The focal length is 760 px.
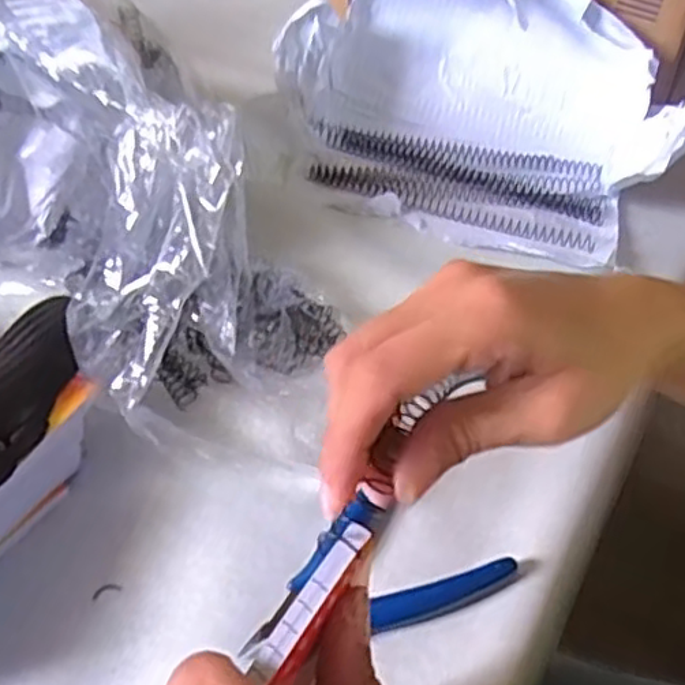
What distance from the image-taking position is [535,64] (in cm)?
61.6

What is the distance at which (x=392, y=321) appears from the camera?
22.9cm

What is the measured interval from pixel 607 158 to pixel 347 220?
0.759ft

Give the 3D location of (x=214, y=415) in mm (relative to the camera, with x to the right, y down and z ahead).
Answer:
(-68, 38, 434)

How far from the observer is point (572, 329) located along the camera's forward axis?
0.228m

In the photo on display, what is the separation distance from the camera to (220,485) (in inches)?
15.68

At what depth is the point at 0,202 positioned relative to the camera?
42.9 cm

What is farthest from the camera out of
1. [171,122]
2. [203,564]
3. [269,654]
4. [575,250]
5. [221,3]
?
[221,3]

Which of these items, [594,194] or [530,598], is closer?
[530,598]

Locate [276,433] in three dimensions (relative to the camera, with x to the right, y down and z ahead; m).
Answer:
(-0.034, 0.048, 0.426)

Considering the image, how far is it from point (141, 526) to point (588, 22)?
48.5 cm

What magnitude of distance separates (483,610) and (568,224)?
1.011ft

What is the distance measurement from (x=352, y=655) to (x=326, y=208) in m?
0.404

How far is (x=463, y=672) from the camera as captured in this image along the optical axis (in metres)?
0.339

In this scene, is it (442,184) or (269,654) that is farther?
(442,184)

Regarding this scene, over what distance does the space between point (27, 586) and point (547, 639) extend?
0.234 metres

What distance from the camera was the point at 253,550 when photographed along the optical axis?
0.376 metres

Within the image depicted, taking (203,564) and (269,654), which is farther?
(203,564)

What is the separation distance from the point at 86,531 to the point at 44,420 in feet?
0.190

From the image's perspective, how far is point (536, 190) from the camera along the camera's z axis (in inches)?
22.69

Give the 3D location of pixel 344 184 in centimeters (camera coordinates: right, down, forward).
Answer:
(0.3, -12.3, 58.5)

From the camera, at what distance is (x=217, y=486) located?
1.305ft

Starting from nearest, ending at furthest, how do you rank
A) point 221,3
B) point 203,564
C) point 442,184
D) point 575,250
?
point 203,564, point 575,250, point 442,184, point 221,3
